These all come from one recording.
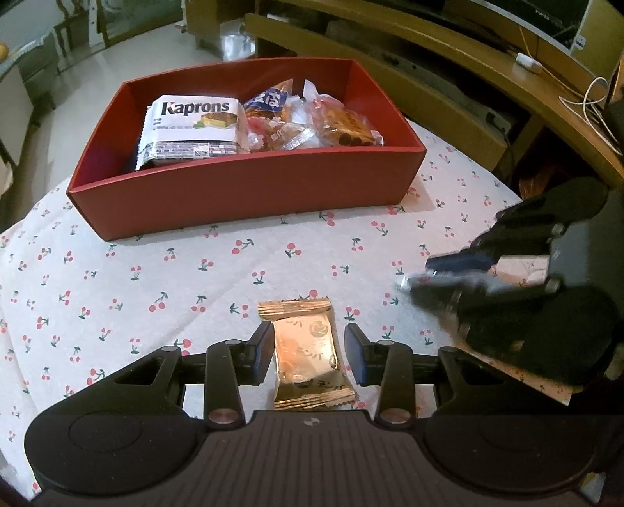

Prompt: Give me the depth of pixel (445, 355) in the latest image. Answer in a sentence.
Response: The distance between the lens and pixel (445, 355) in the latest image is 3.5 inches.

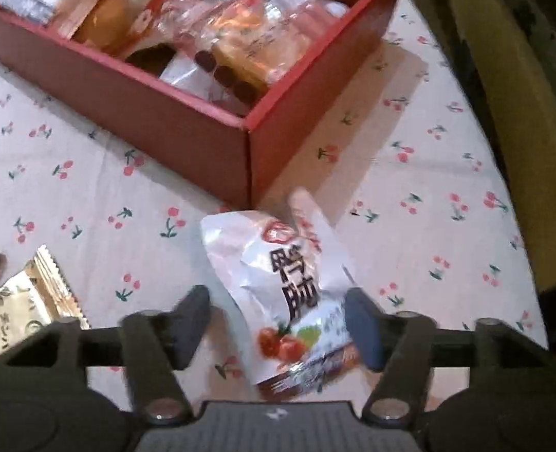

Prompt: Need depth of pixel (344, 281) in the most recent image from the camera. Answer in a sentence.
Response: Judging by eye, pixel (344, 281) in the most recent image is 6.1 inches from the camera.

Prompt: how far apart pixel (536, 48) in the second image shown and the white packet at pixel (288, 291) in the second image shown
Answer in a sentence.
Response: distance from pixel (536, 48) in the second image shown to the white packet at pixel (288, 291) in the second image shown is roughly 11.4 inches

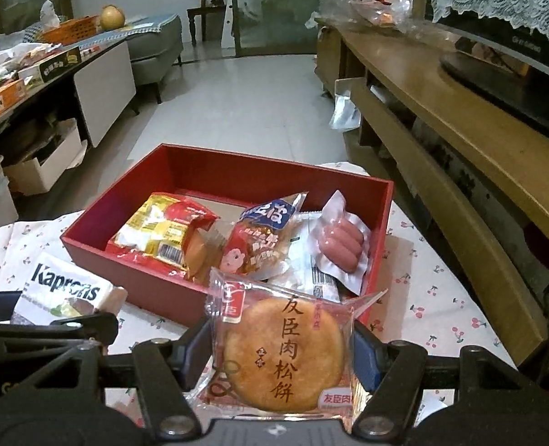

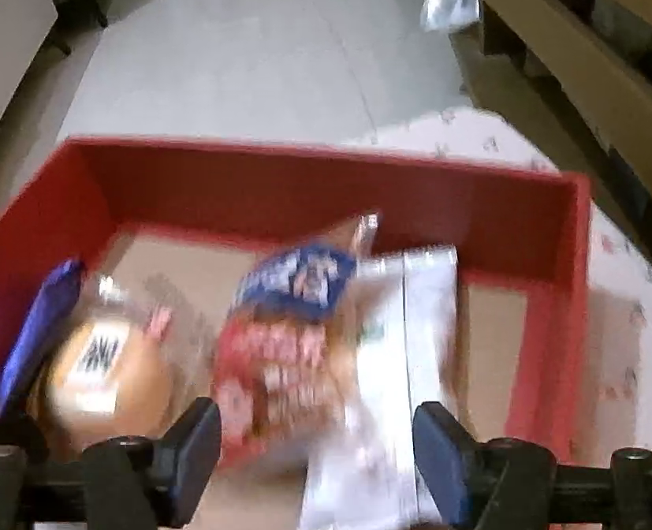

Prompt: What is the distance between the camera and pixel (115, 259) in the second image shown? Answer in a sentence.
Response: From where the picture was taken, pixel (115, 259) in the second image shown is about 7.1 inches away.

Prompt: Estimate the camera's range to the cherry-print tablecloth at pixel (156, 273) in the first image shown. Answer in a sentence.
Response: The distance between the lens and the cherry-print tablecloth at pixel (156, 273) in the first image shown is 8.2 inches.

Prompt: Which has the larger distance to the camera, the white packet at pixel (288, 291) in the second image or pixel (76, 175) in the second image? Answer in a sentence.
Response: Ranking the white packet at pixel (288, 291) in the second image and pixel (76, 175) in the second image by depth, the farther comes out as pixel (76, 175) in the second image.

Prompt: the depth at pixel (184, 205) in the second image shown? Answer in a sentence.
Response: The z-distance from the camera to pixel (184, 205) in the second image shown is 7.7 inches.

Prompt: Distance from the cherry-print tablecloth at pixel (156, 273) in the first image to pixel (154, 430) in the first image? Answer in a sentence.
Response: The cherry-print tablecloth at pixel (156, 273) in the first image lies at a distance from pixel (154, 430) in the first image of about 7.2 inches.

